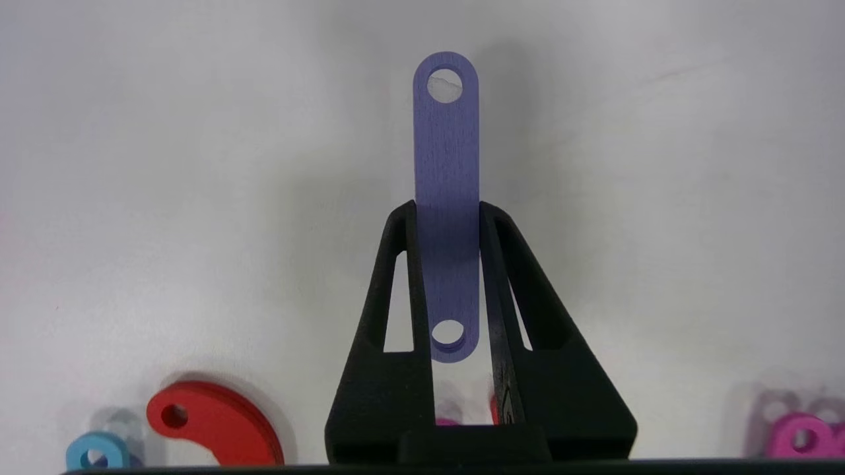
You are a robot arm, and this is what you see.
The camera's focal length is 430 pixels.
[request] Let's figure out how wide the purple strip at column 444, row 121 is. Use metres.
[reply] 0.018 metres
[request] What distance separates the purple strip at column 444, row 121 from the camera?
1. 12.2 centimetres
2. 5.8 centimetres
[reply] 1.
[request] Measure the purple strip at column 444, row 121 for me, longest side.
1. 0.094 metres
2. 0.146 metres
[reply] 1.
